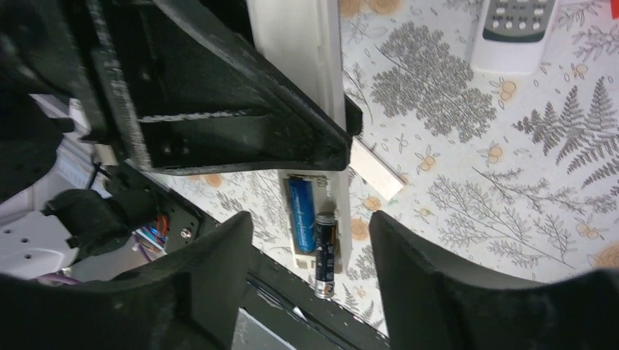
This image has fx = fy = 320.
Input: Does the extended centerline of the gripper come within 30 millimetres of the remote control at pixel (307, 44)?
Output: No.
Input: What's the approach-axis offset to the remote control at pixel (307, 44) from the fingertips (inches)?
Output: Around 1.0 inches forward.
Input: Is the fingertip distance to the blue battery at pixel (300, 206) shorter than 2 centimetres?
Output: Yes.
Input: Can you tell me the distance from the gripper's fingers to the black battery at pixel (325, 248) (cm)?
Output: My estimate: 1.7 centimetres.
